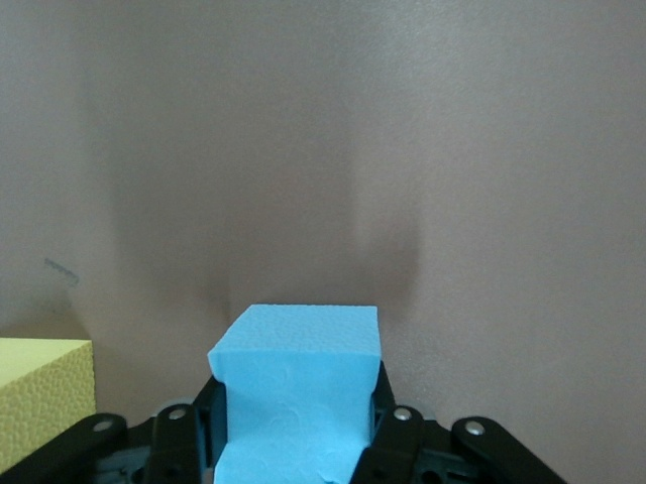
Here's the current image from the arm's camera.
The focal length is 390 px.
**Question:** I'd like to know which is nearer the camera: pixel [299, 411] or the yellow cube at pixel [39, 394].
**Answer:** Checking pixel [299, 411] against the yellow cube at pixel [39, 394], the one with less depth is pixel [299, 411].

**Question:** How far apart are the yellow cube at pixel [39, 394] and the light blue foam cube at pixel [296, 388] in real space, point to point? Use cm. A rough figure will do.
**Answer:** The yellow cube at pixel [39, 394] and the light blue foam cube at pixel [296, 388] are 12 cm apart.

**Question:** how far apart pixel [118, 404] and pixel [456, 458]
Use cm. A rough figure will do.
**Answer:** The straight-line distance between pixel [118, 404] and pixel [456, 458] is 17 cm.

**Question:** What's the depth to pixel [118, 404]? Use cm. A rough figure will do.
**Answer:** The camera sees pixel [118, 404] at a depth of 20 cm.

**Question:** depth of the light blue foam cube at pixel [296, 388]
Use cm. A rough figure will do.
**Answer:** From the viewpoint of this photo, the light blue foam cube at pixel [296, 388] is 13 cm away.

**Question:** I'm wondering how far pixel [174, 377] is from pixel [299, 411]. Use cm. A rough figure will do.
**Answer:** The actual distance between pixel [299, 411] and pixel [174, 377] is close to 9 cm.

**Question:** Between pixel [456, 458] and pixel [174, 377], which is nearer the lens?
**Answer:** Of the two, pixel [174, 377] and pixel [456, 458], the one nearest the camera is pixel [456, 458].

